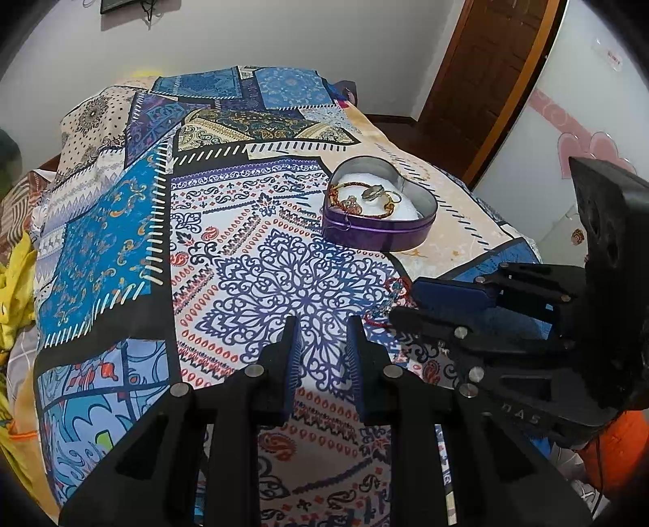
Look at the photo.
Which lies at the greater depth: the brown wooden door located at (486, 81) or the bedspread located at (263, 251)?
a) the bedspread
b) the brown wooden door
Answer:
b) the brown wooden door
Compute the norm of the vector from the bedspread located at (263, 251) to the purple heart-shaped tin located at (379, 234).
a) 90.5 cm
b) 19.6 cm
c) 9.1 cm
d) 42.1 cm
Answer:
c) 9.1 cm
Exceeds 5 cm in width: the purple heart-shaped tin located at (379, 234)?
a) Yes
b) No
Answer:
a) Yes
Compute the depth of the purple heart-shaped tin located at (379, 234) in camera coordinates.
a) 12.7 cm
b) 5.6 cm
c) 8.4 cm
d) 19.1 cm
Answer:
d) 19.1 cm
